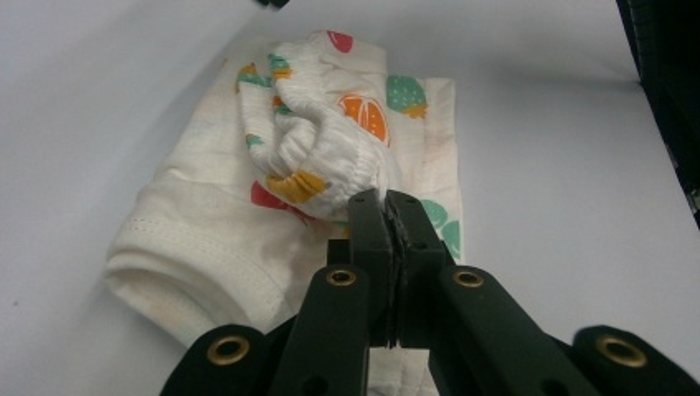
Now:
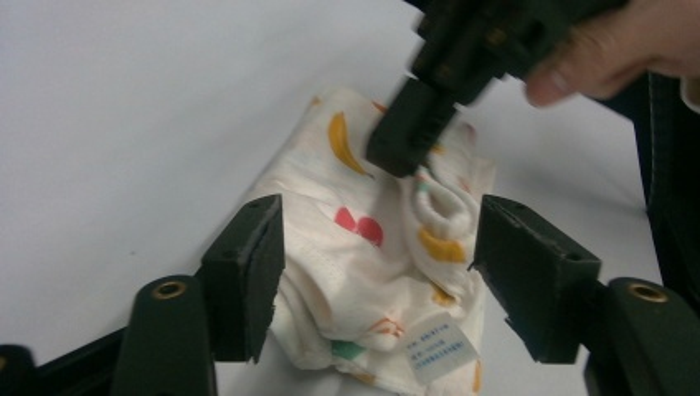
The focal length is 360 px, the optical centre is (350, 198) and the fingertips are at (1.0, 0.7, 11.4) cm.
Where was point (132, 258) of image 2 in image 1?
[15, 309]
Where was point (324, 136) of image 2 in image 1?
[230, 95]
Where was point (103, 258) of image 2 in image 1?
out of view
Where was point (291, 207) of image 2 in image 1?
[185, 200]
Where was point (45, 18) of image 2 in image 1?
out of view
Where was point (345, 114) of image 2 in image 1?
[255, 64]
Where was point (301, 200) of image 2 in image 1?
[199, 188]
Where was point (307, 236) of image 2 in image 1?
[209, 232]
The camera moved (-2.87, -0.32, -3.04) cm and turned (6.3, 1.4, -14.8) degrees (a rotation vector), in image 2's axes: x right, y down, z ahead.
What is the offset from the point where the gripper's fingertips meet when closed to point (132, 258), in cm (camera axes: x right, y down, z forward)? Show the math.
Match in image 1: (15, 309)
Lens distortion: small
With the camera's turn undone = (15, 309) rotated by (-6.3, -1.4, 14.8) degrees = (-35, 260)
Parallax in x = -35 − 132 = -167 px
Pixels from centre = -35 − 350 = -385 px
Depth = (focal length × move right − pixels from centre × move ahead) ÷ parallax = (360 × (-2.87) − (-385) × (-3.04)) ÷ (-167) = (-1033.2 − 1170.4) ÷ (-167) = -2203.6 ÷ (-167) = 13.2 cm
Right of the camera = (x − centre x) × depth ÷ focal length = (132 − 350) × 13.2 ÷ 360 = -8.0 cm
Down from the camera = (y − centre y) × depth ÷ focal length = (258 − 198) × 13.2 ÷ 360 = 2.2 cm
Offset = (right, down, depth) − fingertips = (-8.0, 2.2, 13.2) − (1.0, 0.7, 11.4) = (-9.0, 1.5, 1.8) cm
Would the fingertips close on that exact spot? no
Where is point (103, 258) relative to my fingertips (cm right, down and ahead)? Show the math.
Match in image 1: out of view, so can't triangulate
Depth ≈ 13.4 cm
Right of the camera = (x − centre x) × depth ÷ focal length = (103 − 350) × 13.4 ÷ 360 = -9.2 cm
Down from the camera = (y − centre y) × depth ÷ focal length = (258 − 198) × 13.4 ÷ 360 = 2.2 cm
Offset = (right, down, depth) − fingertips = (-9.2, 2.2, 13.4) − (1.0, 0.7, 11.4) = (-10.2, 1.5, 2.0) cm
Would the fingertips close on that exact spot? no
